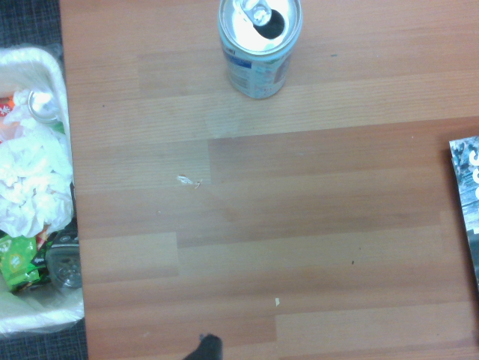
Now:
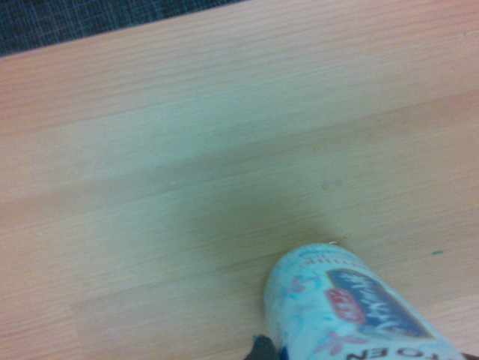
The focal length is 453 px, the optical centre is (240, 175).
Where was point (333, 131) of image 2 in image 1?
out of view
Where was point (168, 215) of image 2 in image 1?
[192, 19]
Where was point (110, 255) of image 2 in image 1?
[161, 34]
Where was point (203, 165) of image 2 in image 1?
out of view
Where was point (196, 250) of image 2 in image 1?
[204, 38]
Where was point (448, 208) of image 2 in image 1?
[332, 35]
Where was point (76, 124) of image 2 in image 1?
out of view
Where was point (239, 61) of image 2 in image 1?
out of view
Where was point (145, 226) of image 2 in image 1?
[180, 22]
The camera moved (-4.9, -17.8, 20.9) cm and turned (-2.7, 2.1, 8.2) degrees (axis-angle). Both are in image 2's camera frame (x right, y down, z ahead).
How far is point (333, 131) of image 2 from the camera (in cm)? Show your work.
Match in image 1: out of view, so can't triangulate
Estimated depth ≈ 21.5 cm
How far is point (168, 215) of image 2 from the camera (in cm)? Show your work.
Match in image 1: (192, 19)
Lens distortion: small
Corrected for the turn = (192, 19) rotated by (2.7, -2.1, -8.2) degrees = (150, 4)
Shift in y = 4 - 215 = -211 px
Pixels from centre = 4 - 175 = -171 px
Depth = (focal length · move down - pixels from centre · move ahead) / shift = (453 · (-17.8) - (-171) · 20.9) / (-211) = (-8063.4 - (-3573.9)) / (-211) = -4489.5 / (-211) = 21.3 cm
